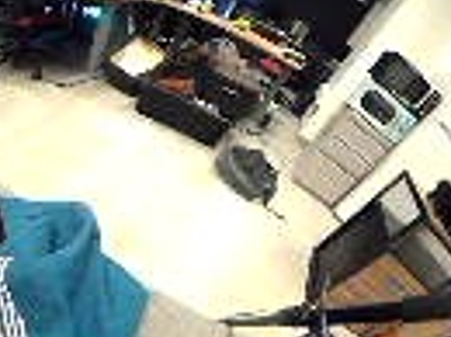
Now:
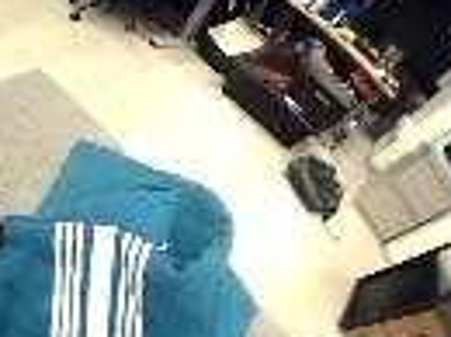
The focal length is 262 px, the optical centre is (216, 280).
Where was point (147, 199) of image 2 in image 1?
[27, 227]
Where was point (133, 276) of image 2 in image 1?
[3, 288]
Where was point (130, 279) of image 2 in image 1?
[2, 291]
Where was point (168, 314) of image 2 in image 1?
[36, 311]
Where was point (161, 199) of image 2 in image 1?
[32, 227]
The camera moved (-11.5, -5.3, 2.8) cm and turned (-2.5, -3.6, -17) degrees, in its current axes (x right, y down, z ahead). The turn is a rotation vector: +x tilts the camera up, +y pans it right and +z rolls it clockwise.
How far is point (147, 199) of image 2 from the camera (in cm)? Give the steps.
In image 1: (27, 227)
Lens distortion: too large to triangulate
Depth ≈ 23.5 cm
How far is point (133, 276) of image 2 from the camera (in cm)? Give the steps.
In image 1: (3, 288)
Lens distortion: too large to triangulate
Depth ≈ 17.8 cm
